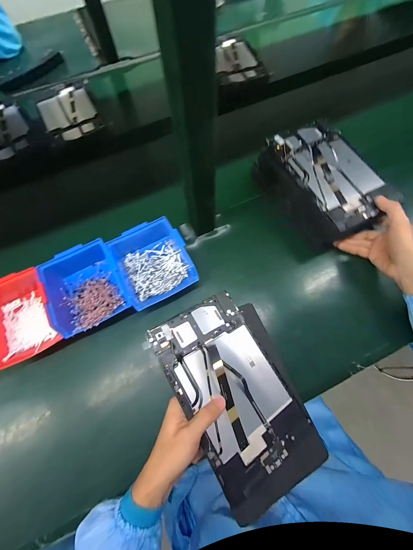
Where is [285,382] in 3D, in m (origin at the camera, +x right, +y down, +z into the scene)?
(0.122, 0.166, 0.347)

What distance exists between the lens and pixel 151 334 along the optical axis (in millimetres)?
329

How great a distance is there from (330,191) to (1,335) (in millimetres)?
642

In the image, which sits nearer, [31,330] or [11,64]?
[31,330]

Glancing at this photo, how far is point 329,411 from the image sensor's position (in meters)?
0.48

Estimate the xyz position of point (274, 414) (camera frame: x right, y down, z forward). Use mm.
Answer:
(98, 200, 323)

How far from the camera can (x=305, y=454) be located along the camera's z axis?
0.31 meters

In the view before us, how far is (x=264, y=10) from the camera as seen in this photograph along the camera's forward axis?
0.98m

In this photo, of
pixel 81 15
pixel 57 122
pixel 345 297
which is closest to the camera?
pixel 345 297

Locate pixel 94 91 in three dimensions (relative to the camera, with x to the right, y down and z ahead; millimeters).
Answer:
(-325, -532, 651)

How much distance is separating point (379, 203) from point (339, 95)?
1.46m

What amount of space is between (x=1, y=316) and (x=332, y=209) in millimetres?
629

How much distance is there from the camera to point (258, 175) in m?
0.51

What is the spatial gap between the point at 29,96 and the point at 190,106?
694 millimetres

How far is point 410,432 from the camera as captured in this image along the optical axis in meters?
0.89

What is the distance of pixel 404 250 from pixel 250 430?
1.194 feet

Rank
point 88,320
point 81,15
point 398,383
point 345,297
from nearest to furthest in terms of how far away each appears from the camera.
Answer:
point 88,320, point 345,297, point 81,15, point 398,383

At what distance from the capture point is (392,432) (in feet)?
3.05

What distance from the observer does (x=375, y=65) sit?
3.843ft

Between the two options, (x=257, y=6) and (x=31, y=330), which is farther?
(x=257, y=6)

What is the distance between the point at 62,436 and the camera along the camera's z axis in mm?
377

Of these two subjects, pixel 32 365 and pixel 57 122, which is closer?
pixel 32 365

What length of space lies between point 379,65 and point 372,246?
1.39m
